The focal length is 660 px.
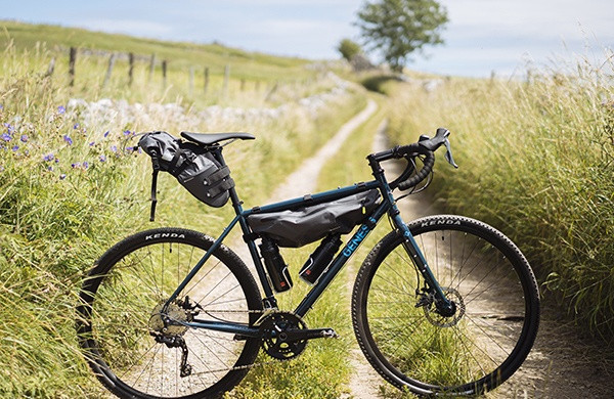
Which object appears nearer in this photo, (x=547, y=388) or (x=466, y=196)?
(x=547, y=388)

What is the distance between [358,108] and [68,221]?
24.5m

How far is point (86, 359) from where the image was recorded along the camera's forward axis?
329cm

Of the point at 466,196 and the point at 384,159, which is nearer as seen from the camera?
the point at 384,159

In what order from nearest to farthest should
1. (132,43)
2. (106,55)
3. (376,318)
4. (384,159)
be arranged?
(384,159)
(376,318)
(106,55)
(132,43)

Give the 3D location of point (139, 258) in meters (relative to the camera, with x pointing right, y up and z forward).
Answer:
(-0.95, -0.33, 3.72)

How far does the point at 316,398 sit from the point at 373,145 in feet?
43.1

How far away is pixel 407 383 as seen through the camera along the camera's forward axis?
3.39 m

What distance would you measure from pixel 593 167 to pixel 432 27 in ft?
169

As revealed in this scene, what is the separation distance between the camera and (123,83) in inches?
447

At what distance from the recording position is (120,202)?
4.33 m

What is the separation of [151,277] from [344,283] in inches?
66.9

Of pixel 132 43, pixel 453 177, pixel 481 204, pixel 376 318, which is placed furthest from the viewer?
pixel 132 43

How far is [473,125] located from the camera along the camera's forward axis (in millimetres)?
8617

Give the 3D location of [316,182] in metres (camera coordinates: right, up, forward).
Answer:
(0.16, 0.27, 10.66)

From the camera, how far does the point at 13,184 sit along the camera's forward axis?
365 centimetres

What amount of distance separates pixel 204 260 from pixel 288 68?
181 feet

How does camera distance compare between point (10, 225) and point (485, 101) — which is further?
point (485, 101)

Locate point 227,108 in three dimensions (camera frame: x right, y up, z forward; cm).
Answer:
(-134, 153, 1112)

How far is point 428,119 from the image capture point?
12148 mm

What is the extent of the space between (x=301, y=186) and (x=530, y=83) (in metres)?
4.31

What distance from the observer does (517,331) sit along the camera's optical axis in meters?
4.41

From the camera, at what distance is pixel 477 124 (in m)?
8.68
